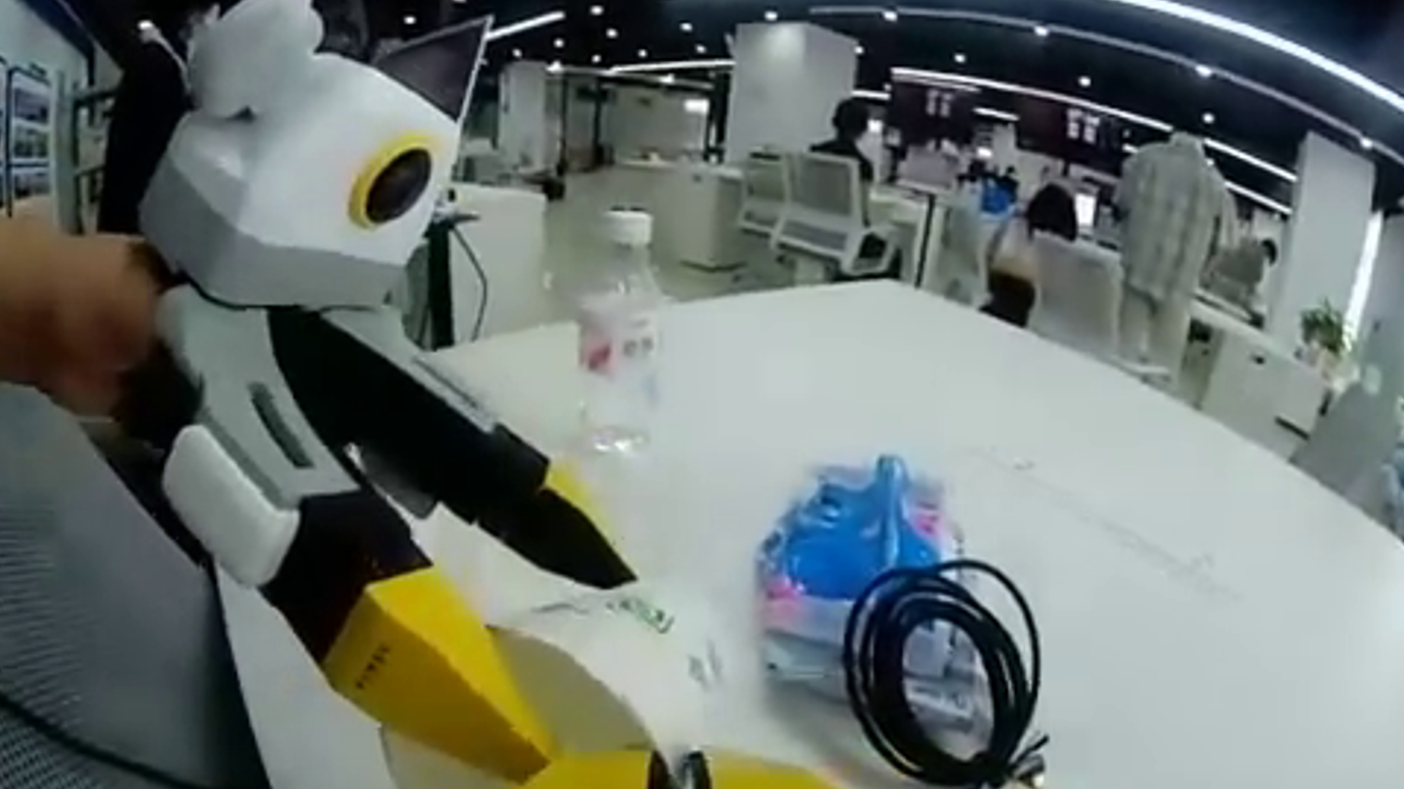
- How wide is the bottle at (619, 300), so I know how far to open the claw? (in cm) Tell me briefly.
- Roughly 6 cm.
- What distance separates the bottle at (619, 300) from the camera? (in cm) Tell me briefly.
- Depth: 41 cm.
